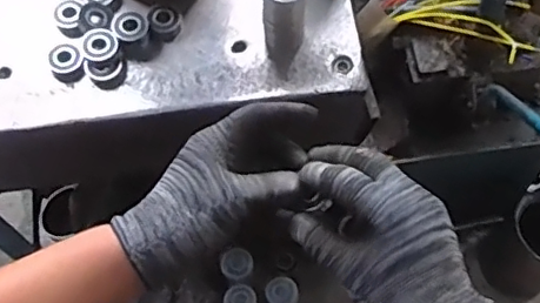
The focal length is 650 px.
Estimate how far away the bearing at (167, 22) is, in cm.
64.3
